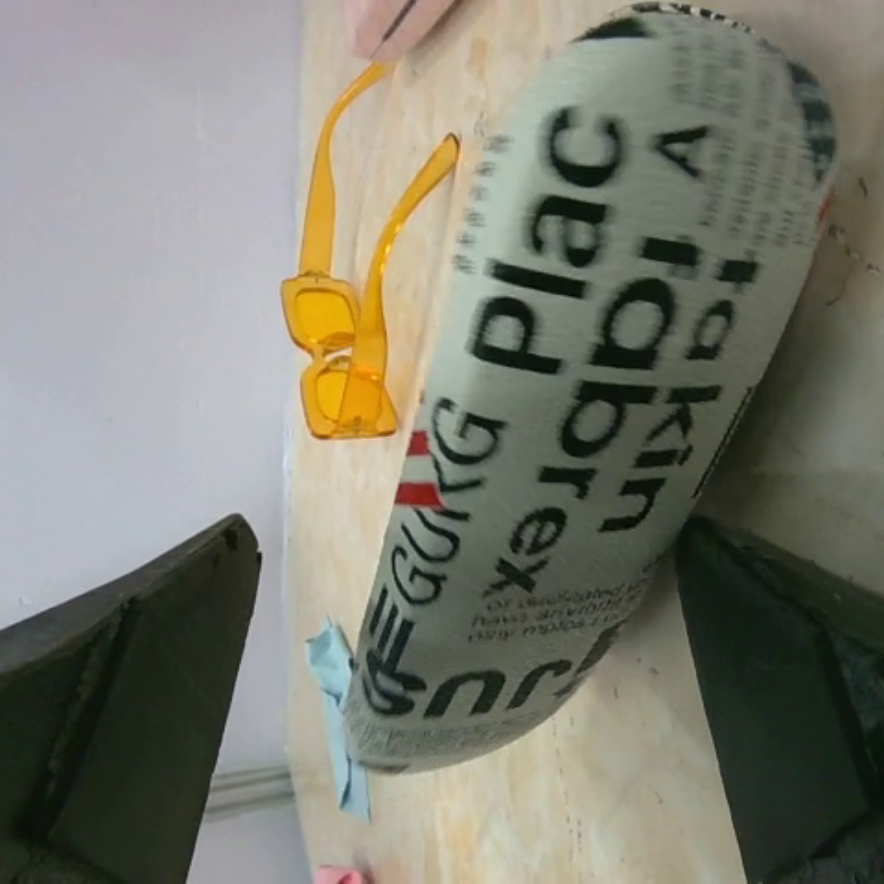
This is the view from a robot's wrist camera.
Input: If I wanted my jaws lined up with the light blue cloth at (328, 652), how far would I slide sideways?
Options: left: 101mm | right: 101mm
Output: left: 101mm
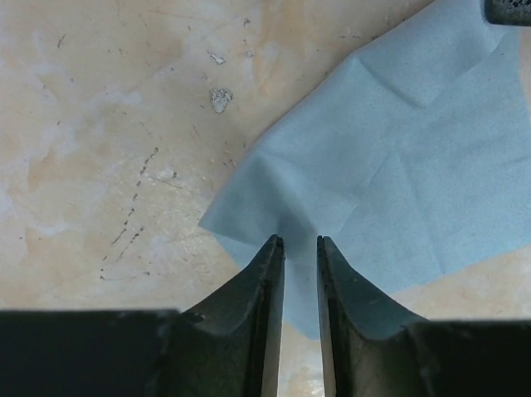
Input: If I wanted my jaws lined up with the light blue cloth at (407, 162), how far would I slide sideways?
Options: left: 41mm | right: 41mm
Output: right: 41mm
